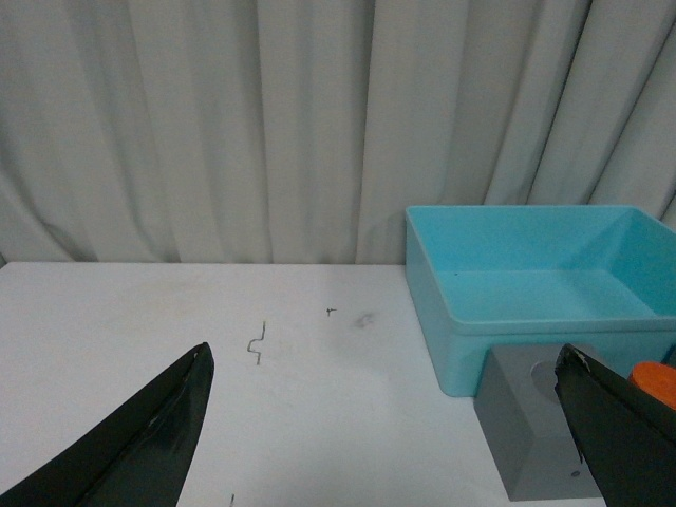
Could you figure out which of the surface at column 607, row 243 and the surface at column 213, row 48 is farther away?
=> the surface at column 607, row 243
camera-to-surface at column 194, row 192 minus camera-to-surface at column 321, row 442?
=> around 16.8cm
What's the as-the-crow-flies distance from the surface at column 213, row 48 to the surface at column 263, row 414?
=> around 38.3cm
What's the camera depth reading for the surface at column 263, row 414?
=> around 39.8cm
